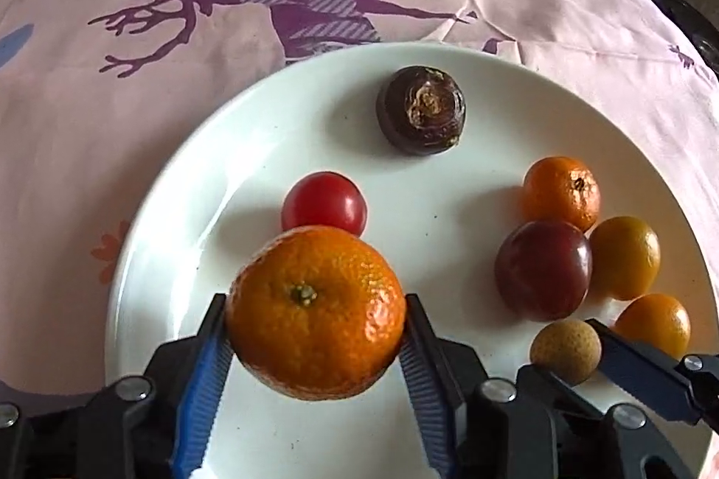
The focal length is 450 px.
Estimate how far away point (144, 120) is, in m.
0.20
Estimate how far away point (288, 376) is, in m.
0.10
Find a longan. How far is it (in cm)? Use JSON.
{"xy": [566, 350], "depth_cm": 12.6}
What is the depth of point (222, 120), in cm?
16.7
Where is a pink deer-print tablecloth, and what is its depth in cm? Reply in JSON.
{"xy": [18, 88], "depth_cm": 20.5}
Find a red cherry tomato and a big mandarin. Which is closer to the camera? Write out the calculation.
Red cherry tomato: pixel (323, 204), depth ≈ 15.6 cm
Big mandarin: pixel (317, 312), depth ≈ 9.7 cm
Comparison: 9.7 < 15.6
Closer to the camera: big mandarin
